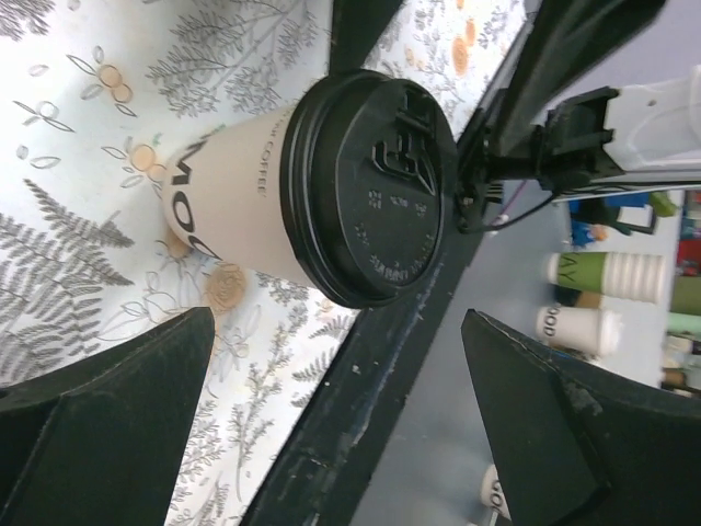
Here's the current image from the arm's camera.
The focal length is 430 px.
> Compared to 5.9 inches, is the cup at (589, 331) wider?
nope
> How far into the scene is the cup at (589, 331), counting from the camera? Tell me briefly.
About 29.4 inches.
